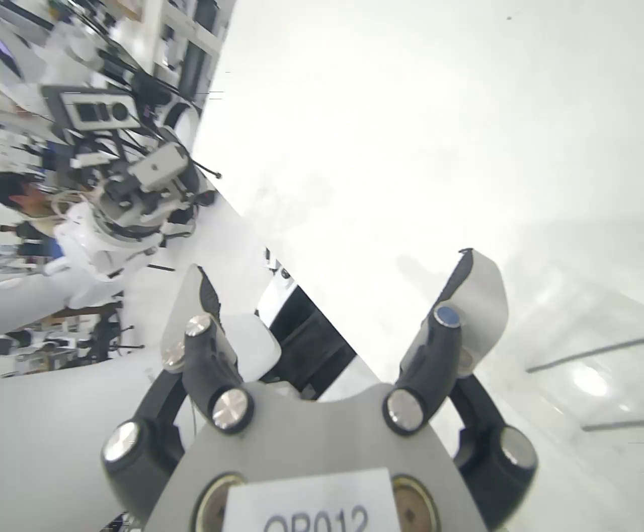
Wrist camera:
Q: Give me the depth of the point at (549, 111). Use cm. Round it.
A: ~18 cm
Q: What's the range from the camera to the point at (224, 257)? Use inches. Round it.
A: ~70 in
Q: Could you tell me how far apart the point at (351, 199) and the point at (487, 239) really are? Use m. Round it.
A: ~0.17 m
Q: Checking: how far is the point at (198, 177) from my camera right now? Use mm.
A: ~220 mm
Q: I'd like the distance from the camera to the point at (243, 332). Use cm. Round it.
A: ~48 cm
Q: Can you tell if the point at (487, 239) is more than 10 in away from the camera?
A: no
